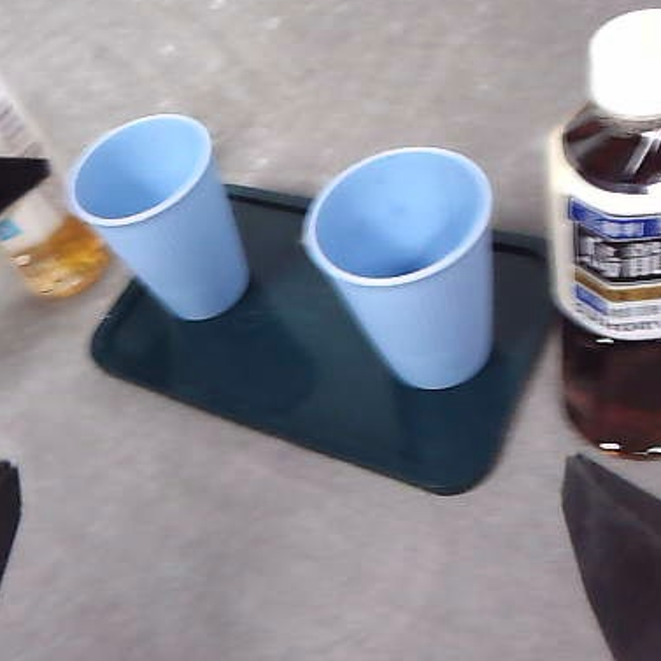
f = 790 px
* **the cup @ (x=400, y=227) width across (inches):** 3
